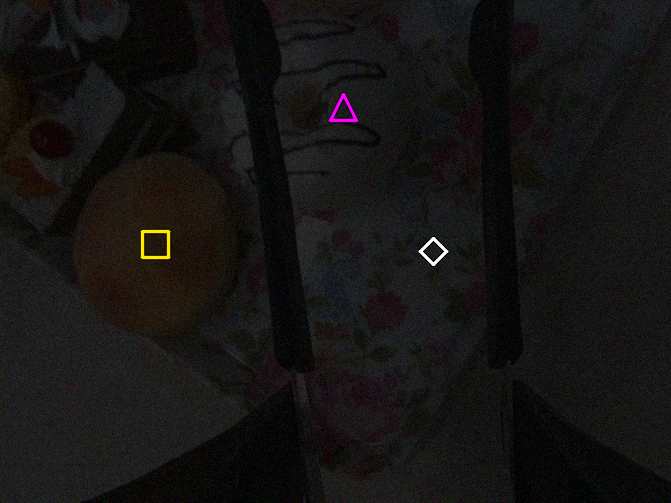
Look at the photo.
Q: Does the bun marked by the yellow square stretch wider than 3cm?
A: yes
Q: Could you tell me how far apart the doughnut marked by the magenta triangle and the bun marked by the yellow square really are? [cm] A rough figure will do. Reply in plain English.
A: Going straight from the doughnut marked by the magenta triangle to the bun marked by the yellow square covers 8cm.
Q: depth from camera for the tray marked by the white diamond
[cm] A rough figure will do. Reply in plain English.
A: Relative to the camera, the tray marked by the white diamond sits at a depth of 22cm.
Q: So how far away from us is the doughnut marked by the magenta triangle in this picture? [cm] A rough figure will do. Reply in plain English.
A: By my estimate, the doughnut marked by the magenta triangle is 20cm from the camera.
